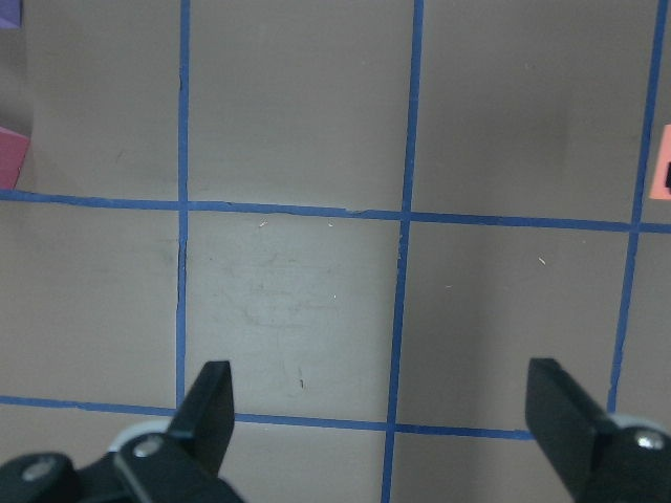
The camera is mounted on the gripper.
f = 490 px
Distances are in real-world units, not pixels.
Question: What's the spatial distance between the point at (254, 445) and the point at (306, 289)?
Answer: 192 millimetres

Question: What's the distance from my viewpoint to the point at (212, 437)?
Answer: 123 millimetres

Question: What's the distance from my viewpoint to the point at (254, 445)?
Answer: 558 millimetres

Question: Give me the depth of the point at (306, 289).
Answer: 534 millimetres

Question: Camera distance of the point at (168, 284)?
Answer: 539 millimetres

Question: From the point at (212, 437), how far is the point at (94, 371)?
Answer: 506 millimetres

